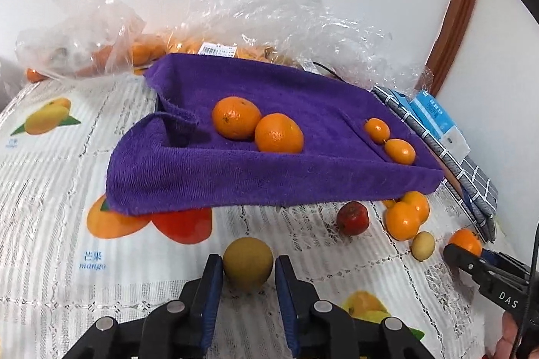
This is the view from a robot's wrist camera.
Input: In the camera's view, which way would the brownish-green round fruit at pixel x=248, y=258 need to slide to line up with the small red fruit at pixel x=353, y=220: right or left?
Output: Right
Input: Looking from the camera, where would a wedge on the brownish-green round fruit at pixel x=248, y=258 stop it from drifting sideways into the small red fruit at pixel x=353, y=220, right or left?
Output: Right
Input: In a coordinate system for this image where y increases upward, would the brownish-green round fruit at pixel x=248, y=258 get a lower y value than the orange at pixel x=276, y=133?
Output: Yes
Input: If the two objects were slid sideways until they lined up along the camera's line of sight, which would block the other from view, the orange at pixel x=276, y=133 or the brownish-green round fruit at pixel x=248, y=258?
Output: The brownish-green round fruit
